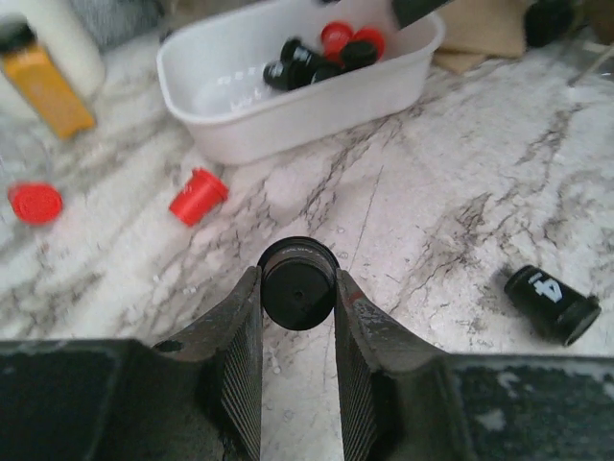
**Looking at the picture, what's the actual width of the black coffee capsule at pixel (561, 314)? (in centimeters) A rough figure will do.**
3 centimeters.

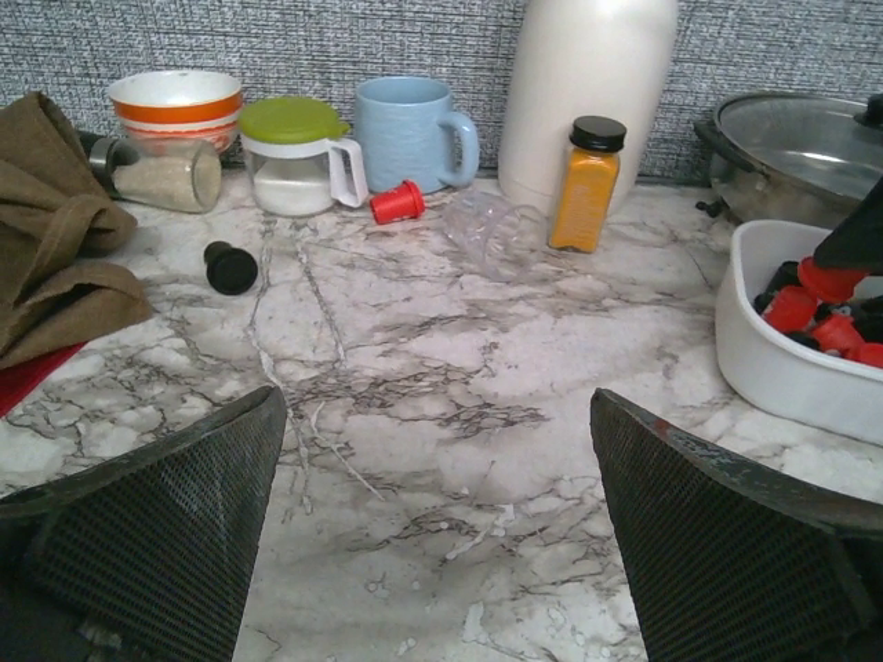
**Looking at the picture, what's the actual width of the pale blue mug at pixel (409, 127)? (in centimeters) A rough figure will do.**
11 centimeters.

